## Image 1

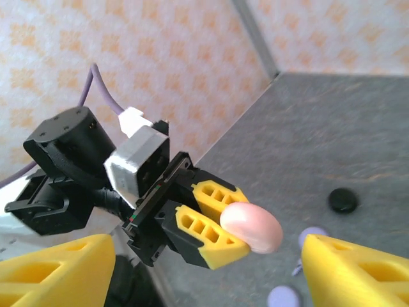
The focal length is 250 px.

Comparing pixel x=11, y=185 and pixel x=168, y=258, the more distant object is pixel x=168, y=258.
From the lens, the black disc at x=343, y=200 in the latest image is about 43.1 centimeters away.
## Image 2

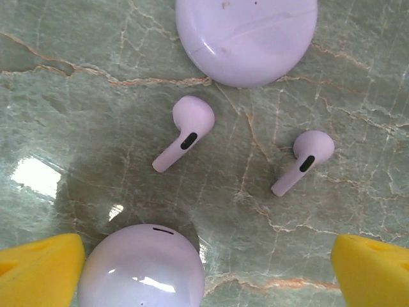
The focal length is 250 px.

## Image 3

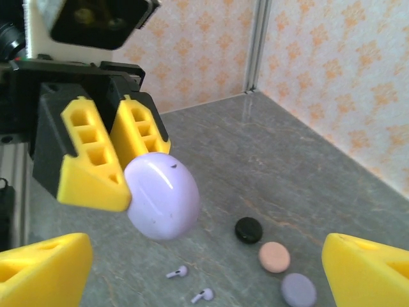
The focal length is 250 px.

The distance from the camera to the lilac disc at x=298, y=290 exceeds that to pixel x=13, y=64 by 23.4 centimeters.
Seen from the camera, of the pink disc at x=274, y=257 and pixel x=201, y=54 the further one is pixel x=201, y=54.
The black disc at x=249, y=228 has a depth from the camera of 43.6 centimeters.
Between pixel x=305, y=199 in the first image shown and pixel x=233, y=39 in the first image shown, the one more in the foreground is pixel x=305, y=199 in the first image shown.
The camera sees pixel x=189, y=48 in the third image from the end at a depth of 76.8 centimeters.
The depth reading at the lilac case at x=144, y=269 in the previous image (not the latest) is 9.4 centimeters.
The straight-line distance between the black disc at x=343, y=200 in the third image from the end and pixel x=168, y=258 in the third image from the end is 40.3 centimeters.
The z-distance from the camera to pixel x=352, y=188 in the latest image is 54.2 centimeters.
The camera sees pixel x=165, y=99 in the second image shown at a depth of 10.0 centimeters.
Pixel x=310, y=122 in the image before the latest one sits 11.0 centimeters from the camera.
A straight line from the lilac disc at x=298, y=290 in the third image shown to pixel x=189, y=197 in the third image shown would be 33.2 centimeters long.
